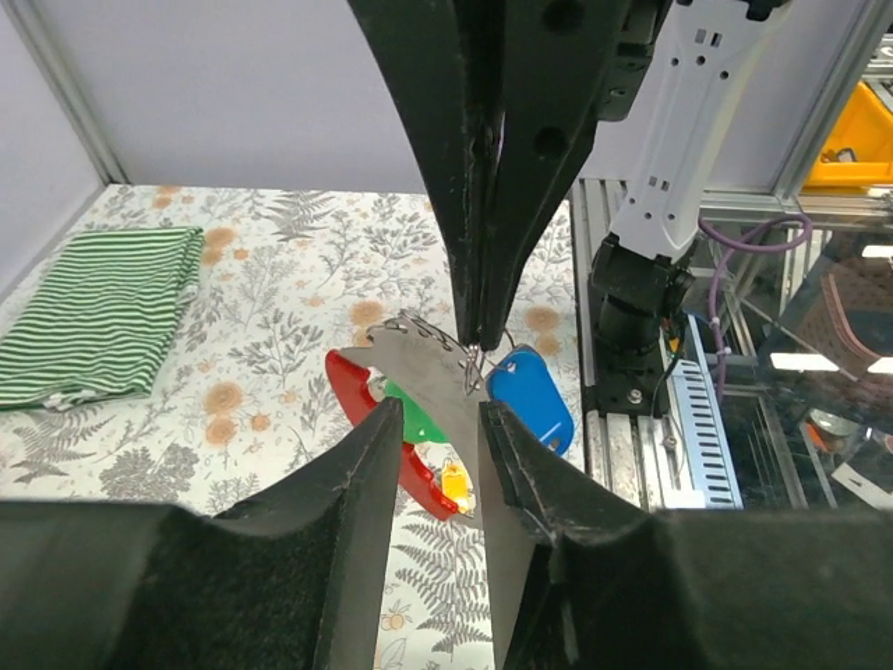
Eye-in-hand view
Q: Turning the picture a quarter turn counterclockwise, is the red clip then above or below the blue key tag at (519, 383)?
A: Below
Q: If this picture were rotated 180 degrees, would the red clip end up to the right or left of the blue key tag at (519, 383)?
A: Right
